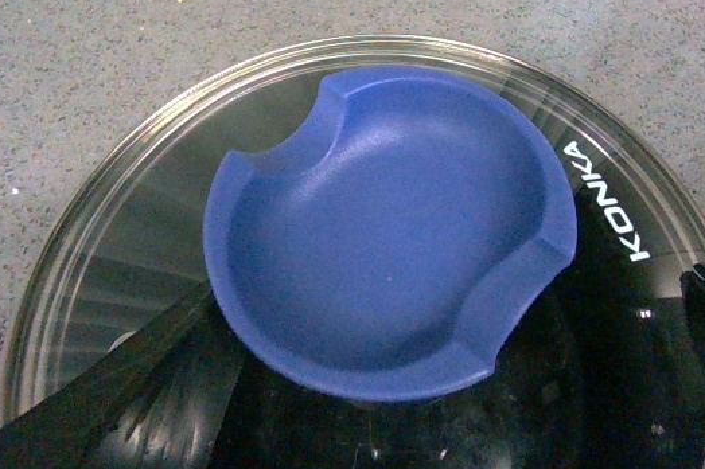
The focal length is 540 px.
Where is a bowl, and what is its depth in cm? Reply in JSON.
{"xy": [380, 246], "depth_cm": 9.1}
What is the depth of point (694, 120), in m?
0.279
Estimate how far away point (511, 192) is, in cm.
9.2
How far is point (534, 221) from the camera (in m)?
0.086
